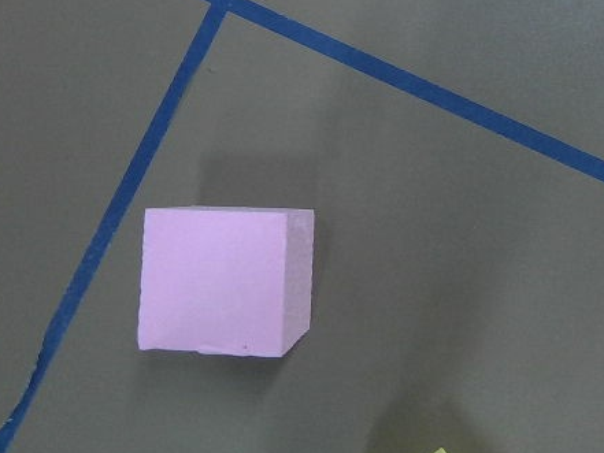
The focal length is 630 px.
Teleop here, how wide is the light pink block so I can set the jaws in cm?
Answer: Approximately 8 centimetres
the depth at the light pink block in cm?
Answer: Approximately 27 centimetres
